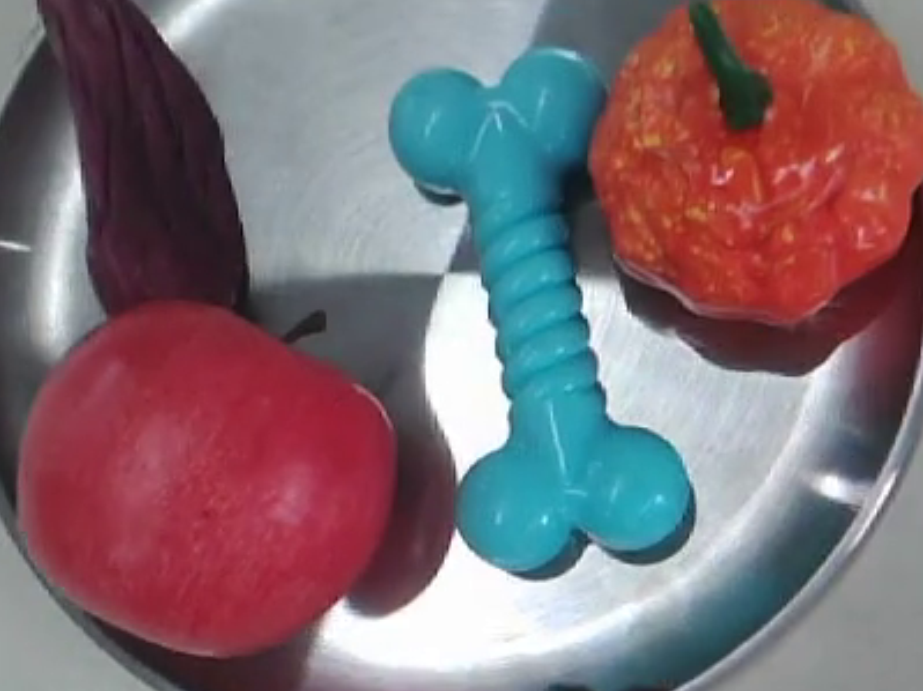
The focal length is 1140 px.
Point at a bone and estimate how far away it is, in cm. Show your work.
Position in the image: (570, 474)
Edges: (490, 88), (579, 535)
Size in pixels = sqrt((579 - 490)^2 + (535 - 88)^2) = 456 px
Actual size ≈ 11.7 cm
Distance from the camera = focal length * actual size / size in pixels = 1140 * 11.7 / 456 = 29.2 cm
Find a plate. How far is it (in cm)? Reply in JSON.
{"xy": [426, 671], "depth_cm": 29.8}
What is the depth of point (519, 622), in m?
0.299
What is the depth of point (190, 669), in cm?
29.5
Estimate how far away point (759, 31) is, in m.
0.264
